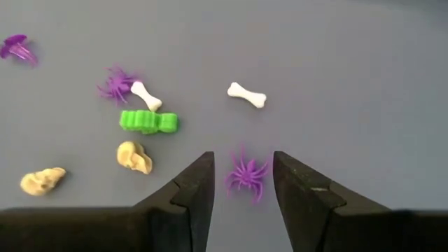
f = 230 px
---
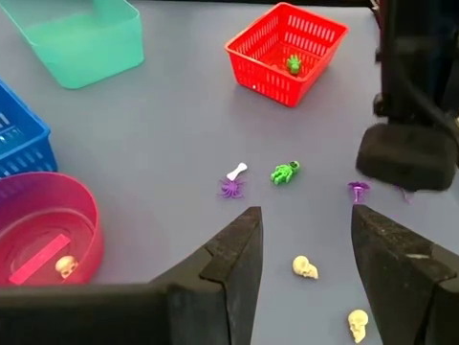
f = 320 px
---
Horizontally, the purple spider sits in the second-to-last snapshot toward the left.
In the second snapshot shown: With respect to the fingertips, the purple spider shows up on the right side of the frame.
